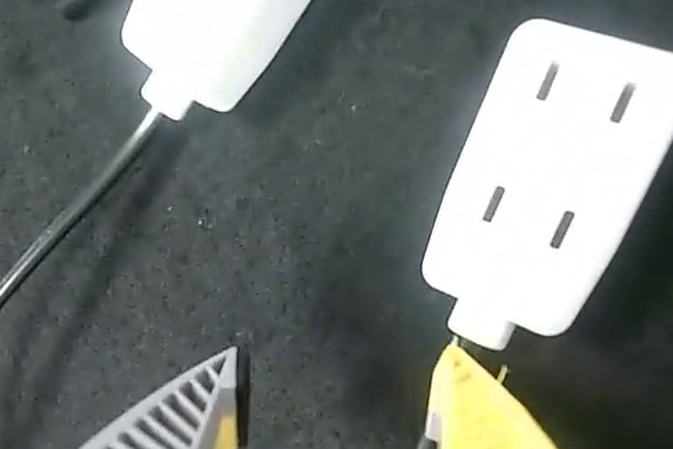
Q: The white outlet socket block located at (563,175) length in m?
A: 0.057
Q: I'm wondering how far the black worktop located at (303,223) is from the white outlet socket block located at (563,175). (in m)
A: 0.057
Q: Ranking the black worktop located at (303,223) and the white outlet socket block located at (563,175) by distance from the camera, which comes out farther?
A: black worktop
